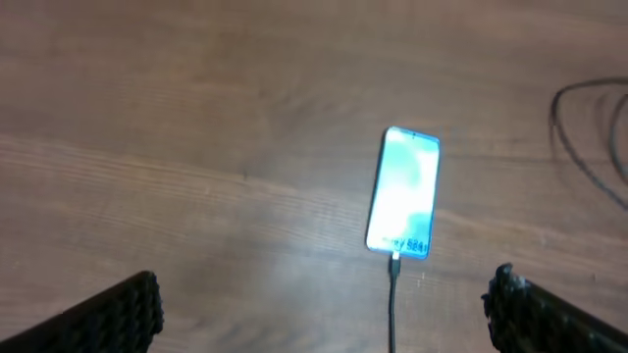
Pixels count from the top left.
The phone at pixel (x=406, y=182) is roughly 7.6 cm across.
